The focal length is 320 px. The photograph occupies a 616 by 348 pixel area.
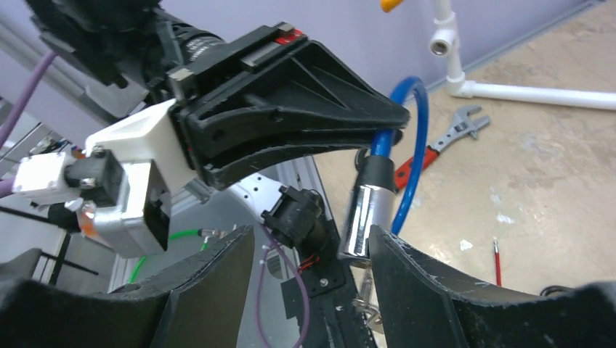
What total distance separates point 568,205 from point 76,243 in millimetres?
3221

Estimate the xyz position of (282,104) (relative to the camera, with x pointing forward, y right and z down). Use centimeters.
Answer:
(17.8, -1.8, -4.2)

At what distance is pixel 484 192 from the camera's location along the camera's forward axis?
0.51 m

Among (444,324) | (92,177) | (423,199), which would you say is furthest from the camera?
(423,199)

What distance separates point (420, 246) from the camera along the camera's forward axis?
50.4cm

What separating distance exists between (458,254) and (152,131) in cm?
45.3

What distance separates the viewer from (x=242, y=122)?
164 millimetres

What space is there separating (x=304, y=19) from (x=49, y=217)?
1.70 meters

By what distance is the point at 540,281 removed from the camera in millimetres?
407

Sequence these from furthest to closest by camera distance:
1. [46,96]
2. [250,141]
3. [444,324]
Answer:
[46,96]
[250,141]
[444,324]

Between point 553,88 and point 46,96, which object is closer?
point 553,88

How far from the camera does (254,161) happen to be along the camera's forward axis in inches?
7.60

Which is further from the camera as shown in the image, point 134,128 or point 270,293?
point 270,293

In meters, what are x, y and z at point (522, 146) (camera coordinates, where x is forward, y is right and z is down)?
(0.523, 0.349, -0.053)

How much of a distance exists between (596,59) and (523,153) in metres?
0.23

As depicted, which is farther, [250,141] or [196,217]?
[196,217]

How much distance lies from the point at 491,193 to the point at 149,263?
74.5cm

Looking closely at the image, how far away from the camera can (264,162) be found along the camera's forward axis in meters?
0.20

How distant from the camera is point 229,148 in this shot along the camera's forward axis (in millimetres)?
184

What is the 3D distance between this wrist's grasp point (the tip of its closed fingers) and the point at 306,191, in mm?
352

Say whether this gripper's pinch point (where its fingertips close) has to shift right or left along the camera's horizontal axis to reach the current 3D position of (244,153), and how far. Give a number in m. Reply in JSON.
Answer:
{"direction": "left", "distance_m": 0.039}

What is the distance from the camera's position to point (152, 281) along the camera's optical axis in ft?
0.25

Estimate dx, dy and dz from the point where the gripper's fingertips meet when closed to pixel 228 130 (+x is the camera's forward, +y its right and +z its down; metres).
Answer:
(0.015, -0.042, -0.051)

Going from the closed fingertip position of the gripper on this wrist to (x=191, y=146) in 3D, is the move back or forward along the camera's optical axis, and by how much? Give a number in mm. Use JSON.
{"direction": "forward", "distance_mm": 24}

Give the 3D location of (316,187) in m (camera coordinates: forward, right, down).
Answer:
(0.668, 0.005, 0.019)

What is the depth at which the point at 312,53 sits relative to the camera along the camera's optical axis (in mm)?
201

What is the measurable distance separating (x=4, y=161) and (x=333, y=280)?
3.157 ft
